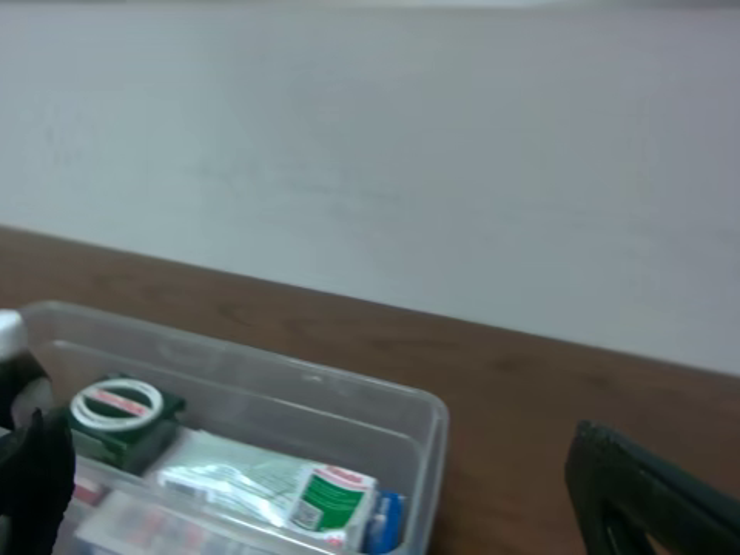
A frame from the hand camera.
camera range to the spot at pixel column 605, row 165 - 21 inches
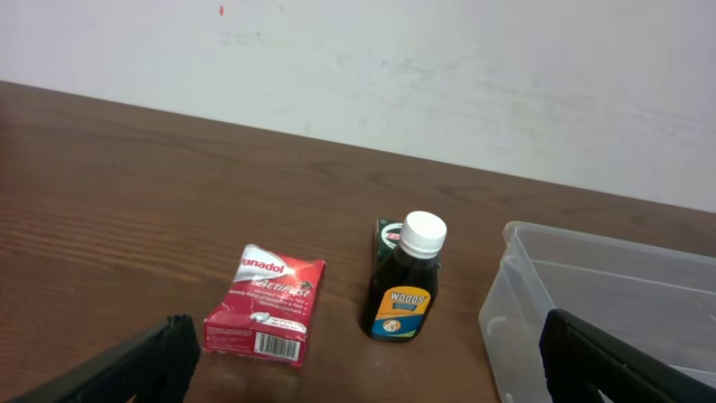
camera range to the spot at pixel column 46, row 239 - 12 inches
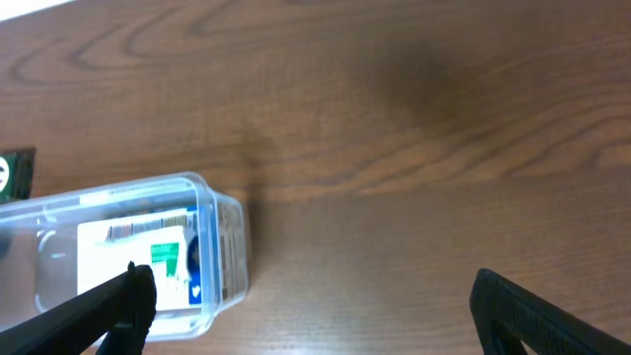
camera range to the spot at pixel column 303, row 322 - 13 inches
